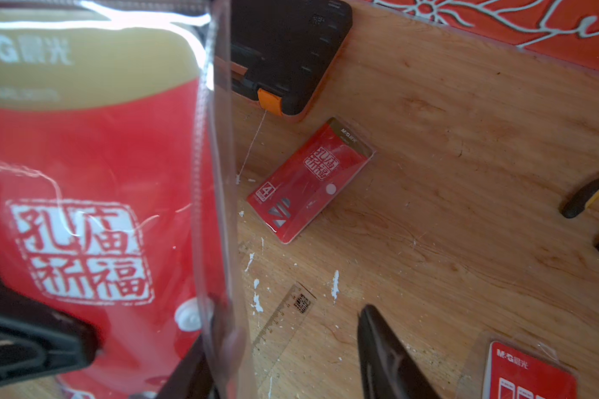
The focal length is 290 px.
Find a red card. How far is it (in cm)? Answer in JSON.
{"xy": [531, 390], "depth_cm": 27.2}
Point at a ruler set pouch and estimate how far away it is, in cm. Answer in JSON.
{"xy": [70, 109], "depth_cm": 7.0}
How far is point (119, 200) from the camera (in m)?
0.079
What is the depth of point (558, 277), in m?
0.315
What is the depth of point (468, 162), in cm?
37.5
